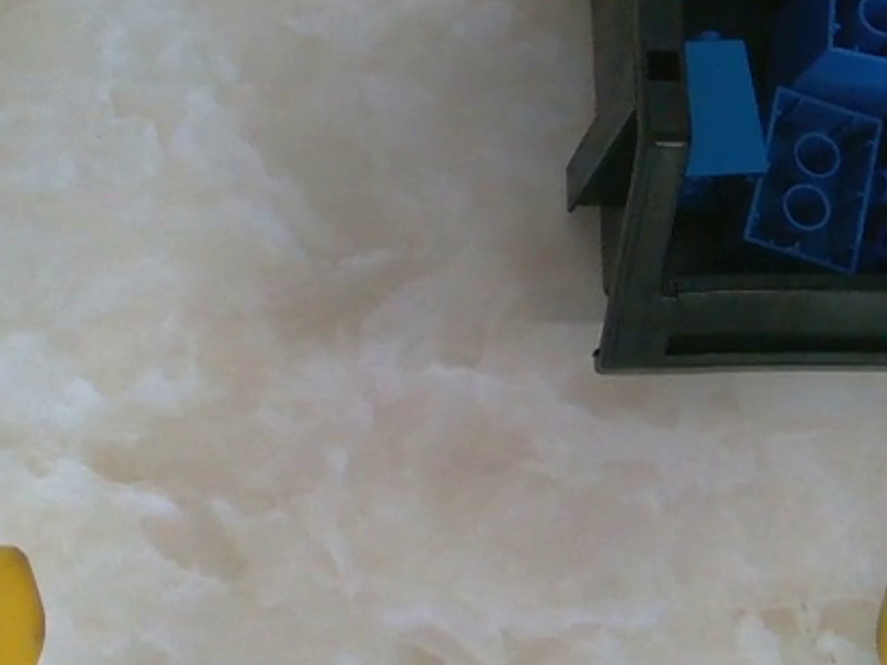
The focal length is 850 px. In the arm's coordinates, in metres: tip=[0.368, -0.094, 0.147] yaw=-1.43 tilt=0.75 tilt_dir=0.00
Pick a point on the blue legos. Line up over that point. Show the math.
Blue legos: at (845, 22)
Going straight down, the gripper lands at: (394, 560)
Error right in the image ≈ 0.117 m
Error up in the image ≈ 0.140 m
Image right, in the arm's axes = (cos(yaw), sin(yaw)) = (cos(-1.43), sin(-1.43)) = (0.140, -0.990)
Image up, in the arm's axes = (-sin(yaw), cos(yaw)) = (0.990, 0.140)
Move = error right × image right + error up × image up = 0.117 × (0.140, -0.990) + 0.140 × (0.990, 0.140) = (0.155, -0.096) m
Target = tip + move = (0.368, -0.094) + (0.155, -0.096) = (0.523, -0.190) m
Length of the move = √(0.155² + (-0.096)²) = 0.182 m
Lined up to begin with (within 0.02 m)? 0.182 ≥ 0.02, so no
